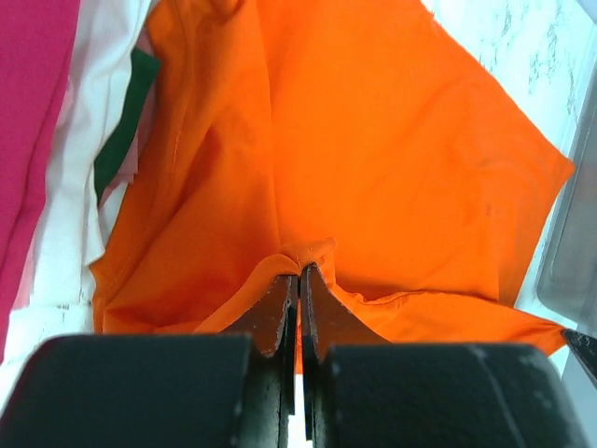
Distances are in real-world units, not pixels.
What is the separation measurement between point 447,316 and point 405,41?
0.970ft

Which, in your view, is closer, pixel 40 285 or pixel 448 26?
pixel 40 285

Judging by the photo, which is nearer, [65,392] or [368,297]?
[65,392]

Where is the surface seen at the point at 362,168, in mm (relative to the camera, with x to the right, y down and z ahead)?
(53, -51, 328)

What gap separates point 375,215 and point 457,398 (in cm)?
32.3

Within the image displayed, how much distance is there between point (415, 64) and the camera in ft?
1.099

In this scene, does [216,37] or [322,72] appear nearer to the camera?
[216,37]

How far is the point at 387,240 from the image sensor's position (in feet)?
1.184

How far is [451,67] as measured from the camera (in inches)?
14.23

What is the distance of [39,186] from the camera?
0.149 m

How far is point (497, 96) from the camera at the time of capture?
407mm

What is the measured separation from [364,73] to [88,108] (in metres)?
0.215

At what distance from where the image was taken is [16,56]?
131 millimetres

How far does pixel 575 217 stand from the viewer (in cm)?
57.4

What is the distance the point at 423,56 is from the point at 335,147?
5.12 inches

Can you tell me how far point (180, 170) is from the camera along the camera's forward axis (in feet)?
0.784

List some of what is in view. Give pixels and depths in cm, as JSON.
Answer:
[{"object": "pale pink-white shirt", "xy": [79, 187], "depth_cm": 18.7}]

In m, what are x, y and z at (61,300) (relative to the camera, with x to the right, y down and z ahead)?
(-0.130, 0.040, 0.194)
